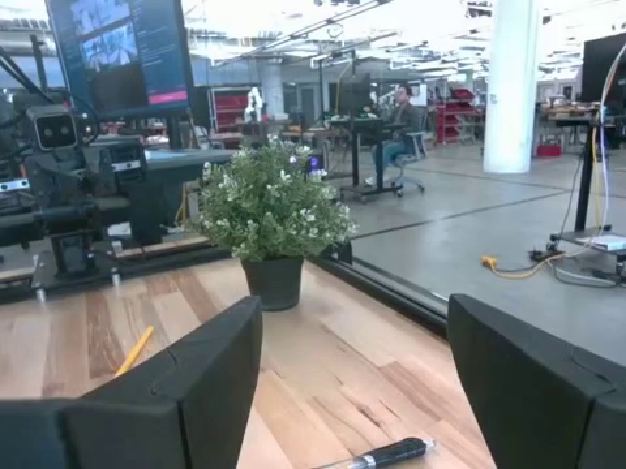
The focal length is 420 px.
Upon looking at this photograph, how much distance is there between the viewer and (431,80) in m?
5.267

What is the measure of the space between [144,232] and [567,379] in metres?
1.140

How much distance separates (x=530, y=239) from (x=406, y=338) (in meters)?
3.430

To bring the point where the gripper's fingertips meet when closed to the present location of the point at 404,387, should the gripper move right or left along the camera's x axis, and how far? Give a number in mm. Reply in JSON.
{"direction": "right", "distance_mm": 76}

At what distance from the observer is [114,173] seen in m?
0.561

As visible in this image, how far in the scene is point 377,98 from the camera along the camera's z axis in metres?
4.990

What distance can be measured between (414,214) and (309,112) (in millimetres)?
1771

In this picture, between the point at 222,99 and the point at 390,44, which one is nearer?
the point at 222,99

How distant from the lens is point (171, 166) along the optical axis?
1128 millimetres

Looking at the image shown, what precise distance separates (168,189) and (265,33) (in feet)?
13.995

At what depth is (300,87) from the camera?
502.9cm

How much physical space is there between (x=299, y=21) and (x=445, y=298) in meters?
3.783

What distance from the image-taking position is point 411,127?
5157 mm

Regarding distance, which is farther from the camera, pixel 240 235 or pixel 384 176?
pixel 384 176

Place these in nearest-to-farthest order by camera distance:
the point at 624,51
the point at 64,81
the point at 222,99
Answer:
the point at 64,81 → the point at 624,51 → the point at 222,99

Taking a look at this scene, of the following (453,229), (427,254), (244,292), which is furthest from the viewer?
(453,229)

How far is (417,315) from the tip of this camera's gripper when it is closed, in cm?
43.0

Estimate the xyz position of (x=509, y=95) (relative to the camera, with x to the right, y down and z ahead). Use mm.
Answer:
(2209, -1563, 4728)

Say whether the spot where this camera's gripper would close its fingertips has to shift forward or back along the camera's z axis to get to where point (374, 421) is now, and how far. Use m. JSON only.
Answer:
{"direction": "forward", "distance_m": 0.247}

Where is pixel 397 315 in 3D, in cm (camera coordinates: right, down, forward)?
(10.7, 10.3, 53.6)

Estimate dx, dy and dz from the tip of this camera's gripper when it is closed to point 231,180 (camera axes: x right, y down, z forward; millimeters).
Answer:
(-105, -81, 379)

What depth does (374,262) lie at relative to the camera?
3.151 meters

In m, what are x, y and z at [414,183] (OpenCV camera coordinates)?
(1.293, -0.658, 5.406)

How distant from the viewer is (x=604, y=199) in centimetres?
354.2

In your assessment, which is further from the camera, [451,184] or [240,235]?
[451,184]

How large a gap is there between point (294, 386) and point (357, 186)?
4838mm

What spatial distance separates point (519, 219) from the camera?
4.010 metres
